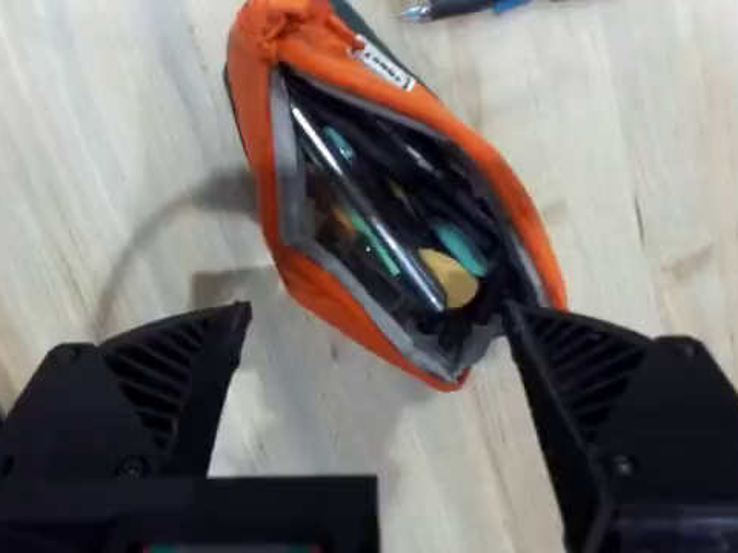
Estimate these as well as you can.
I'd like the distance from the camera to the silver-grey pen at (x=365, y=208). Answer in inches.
11.8 in
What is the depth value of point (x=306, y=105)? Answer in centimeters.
27.7 cm
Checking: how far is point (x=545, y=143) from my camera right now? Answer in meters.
0.341 m
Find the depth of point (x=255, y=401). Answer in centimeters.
35.2 cm
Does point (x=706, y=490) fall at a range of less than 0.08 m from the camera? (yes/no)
no
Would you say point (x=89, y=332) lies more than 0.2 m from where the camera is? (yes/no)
yes
